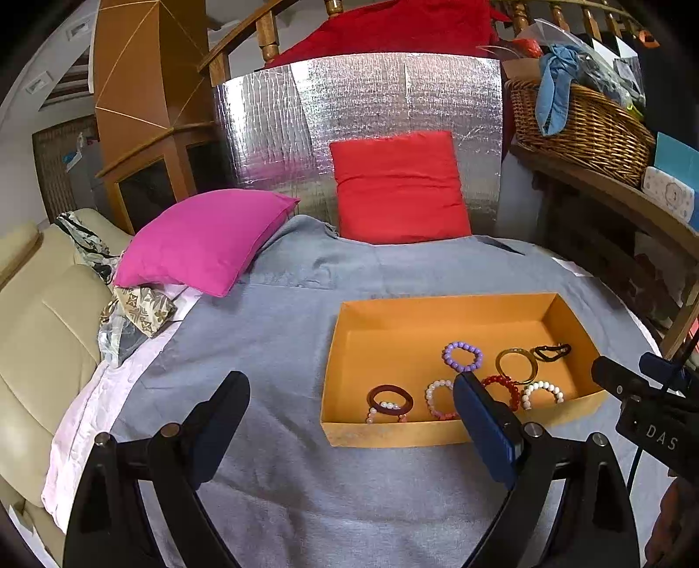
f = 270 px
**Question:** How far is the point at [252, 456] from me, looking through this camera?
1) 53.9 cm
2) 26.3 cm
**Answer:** 2

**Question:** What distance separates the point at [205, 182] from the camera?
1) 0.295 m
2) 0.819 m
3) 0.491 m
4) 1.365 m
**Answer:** 2

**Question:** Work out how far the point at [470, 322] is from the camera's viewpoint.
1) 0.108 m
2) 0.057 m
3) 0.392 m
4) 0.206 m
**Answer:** 3

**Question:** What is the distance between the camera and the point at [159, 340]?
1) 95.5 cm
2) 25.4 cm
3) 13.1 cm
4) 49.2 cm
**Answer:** 4

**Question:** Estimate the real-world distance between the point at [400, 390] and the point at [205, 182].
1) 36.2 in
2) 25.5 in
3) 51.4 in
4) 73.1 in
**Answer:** 1

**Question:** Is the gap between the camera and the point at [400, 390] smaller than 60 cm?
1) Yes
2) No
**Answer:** 1

